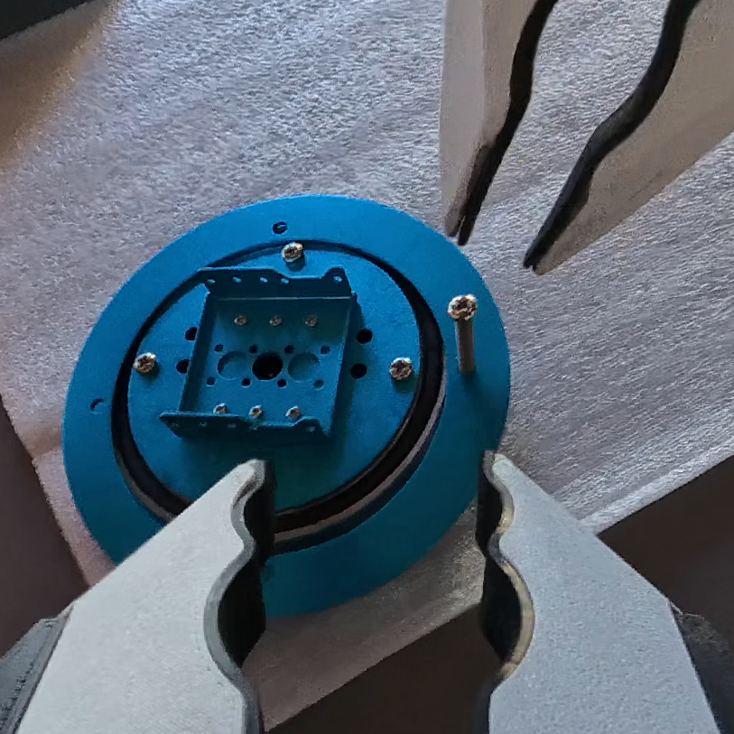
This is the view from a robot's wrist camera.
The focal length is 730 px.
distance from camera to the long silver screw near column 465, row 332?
18.0 cm

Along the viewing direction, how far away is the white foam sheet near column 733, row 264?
22.3 cm

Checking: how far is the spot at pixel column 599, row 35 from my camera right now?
27.8 cm

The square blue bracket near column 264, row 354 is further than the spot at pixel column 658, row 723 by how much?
12.5 cm

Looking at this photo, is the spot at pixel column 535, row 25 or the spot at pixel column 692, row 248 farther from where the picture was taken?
The spot at pixel column 692, row 248

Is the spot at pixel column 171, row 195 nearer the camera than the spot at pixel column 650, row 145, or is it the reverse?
The spot at pixel column 650, row 145

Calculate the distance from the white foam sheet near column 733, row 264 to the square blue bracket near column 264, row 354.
13.9 cm

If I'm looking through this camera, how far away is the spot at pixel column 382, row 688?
16.9 cm

